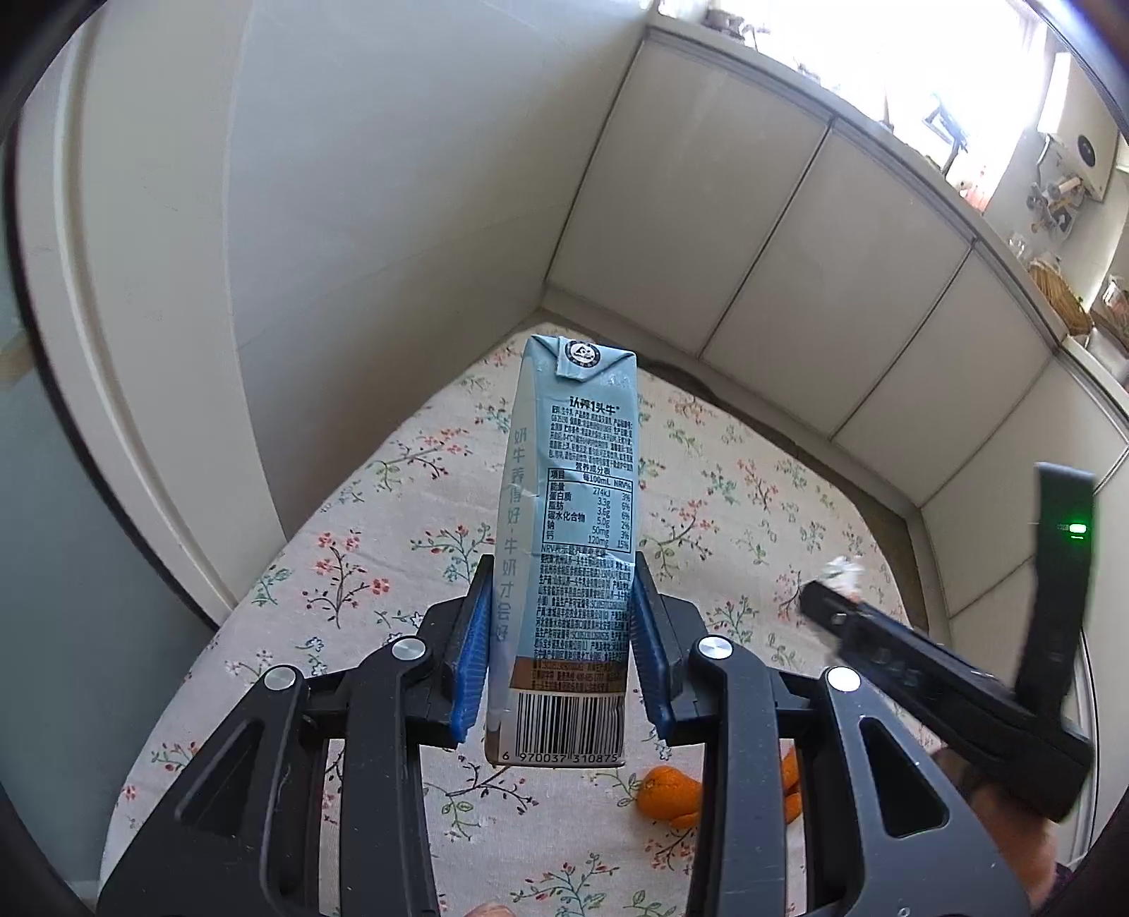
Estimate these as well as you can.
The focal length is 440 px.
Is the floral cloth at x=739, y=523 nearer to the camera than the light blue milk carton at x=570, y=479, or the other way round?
The light blue milk carton.
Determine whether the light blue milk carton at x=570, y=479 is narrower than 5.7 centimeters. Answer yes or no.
Yes.
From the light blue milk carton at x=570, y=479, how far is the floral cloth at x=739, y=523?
28.9 centimeters.
